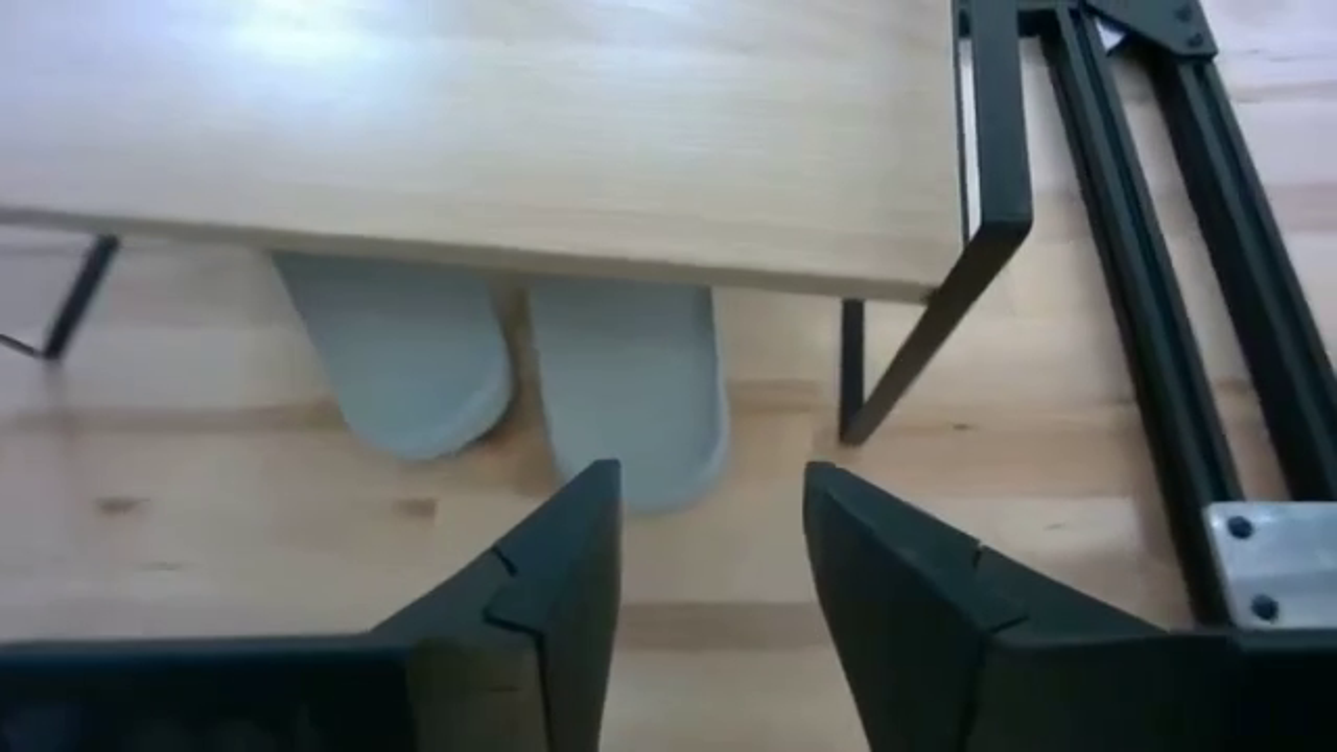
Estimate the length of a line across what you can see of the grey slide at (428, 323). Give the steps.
Actual size ≈ 8.1 cm
Opposite edges: (325, 370), (489, 296)
Apparent size = sqrt((489 - 325)^2 + (370 - 296)^2) = 180 px
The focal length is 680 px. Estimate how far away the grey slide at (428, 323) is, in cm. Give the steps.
Distance from the camera = focal length * actual size / apparent size = 680 * 8.1 / 180 = 30.6 cm
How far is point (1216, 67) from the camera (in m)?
0.361
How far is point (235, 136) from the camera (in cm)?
20.0
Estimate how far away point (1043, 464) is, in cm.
30.2
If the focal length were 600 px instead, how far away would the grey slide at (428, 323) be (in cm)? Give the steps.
Distance from the camera = focal length * actual size / apparent size = 600 * 8.1 / 180 = 27.0 cm
